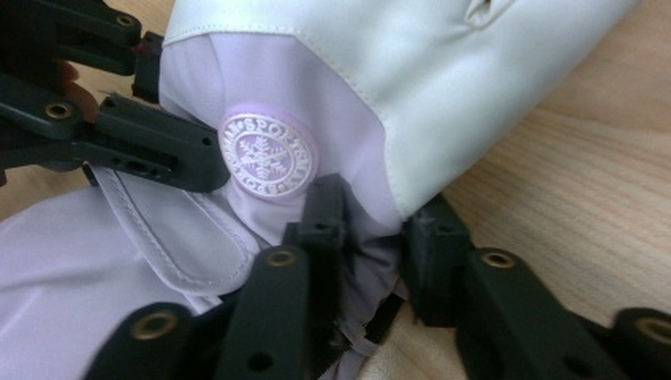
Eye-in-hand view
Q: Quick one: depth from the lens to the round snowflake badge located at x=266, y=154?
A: 91 millimeters or so.
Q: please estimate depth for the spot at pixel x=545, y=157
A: Roughly 116 millimeters.
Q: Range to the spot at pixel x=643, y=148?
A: It's 108 millimeters away.
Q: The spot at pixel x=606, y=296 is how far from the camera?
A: About 100 millimeters from the camera.
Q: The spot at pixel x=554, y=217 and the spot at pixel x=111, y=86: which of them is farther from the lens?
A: Probably the spot at pixel x=111, y=86.
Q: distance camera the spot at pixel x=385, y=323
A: Close to 103 millimeters.
